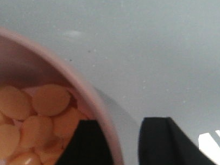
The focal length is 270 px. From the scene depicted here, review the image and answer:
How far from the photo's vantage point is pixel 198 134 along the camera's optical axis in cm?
15.7

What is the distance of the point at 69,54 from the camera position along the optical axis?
6.44 inches

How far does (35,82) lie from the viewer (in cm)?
14.8

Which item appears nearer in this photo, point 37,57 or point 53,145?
point 37,57

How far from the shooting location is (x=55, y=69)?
0.140 metres

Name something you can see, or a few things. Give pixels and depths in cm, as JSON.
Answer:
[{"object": "ham", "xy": [29, 132], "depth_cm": 15.3}]

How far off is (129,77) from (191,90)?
0.037 m

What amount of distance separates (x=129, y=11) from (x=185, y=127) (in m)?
0.076

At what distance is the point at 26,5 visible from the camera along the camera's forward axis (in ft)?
0.538

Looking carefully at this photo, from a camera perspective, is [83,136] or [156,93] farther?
[156,93]

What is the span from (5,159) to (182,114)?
10.4 cm

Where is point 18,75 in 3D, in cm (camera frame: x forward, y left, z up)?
(14.4, 4.8, 0.4)

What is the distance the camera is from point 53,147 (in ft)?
0.499

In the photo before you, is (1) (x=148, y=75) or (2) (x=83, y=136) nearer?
(2) (x=83, y=136)

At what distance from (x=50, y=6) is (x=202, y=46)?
93 mm

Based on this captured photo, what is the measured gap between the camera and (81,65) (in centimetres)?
16.3

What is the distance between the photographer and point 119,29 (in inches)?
6.16

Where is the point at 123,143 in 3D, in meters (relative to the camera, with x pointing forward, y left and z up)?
(0.165, -0.008, -0.037)
